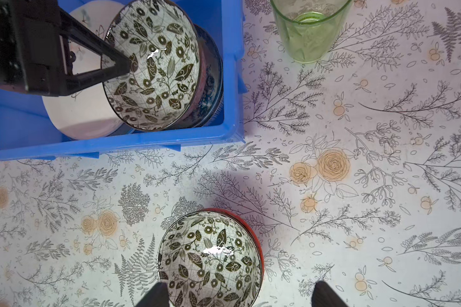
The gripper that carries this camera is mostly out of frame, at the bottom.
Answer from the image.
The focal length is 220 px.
[INFO] left/right shift for the top bowl at (156, 62): left 0.096 m
[INFO] tool tip to the green tumbler at (309, 26) along axis: 0.177 m
[INFO] horizontal and vertical end effector correction for the green tumbler at (309, 26): right 0.067 m, up 0.112 m
[INFO] depth reading for the top bowl at (156, 62): 0.255 m
